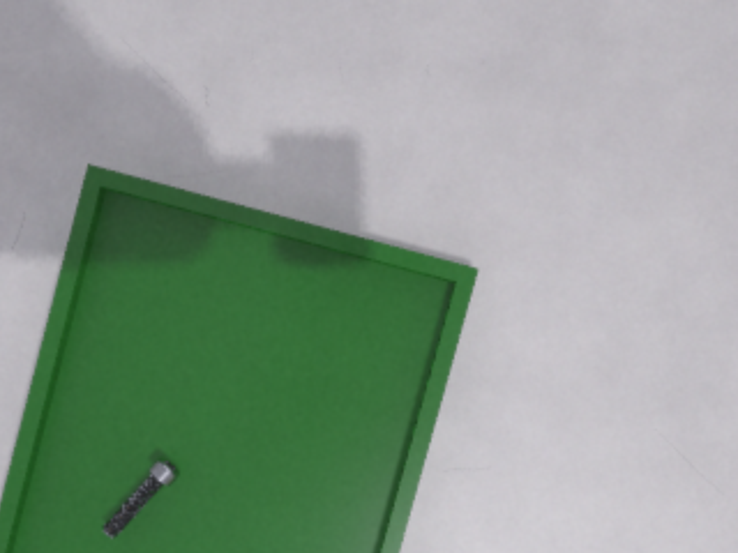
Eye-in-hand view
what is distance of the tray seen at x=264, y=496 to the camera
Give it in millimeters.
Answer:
I'd say 324 millimeters.
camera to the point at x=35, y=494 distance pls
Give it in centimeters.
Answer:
32.3 centimeters.
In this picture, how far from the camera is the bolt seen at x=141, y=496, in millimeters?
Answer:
Maybe 314 millimeters.
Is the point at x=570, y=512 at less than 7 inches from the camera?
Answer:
no
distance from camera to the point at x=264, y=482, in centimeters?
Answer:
That's 32.5 centimeters.
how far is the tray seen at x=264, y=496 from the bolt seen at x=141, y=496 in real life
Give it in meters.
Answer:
I'd say 0.054 meters.
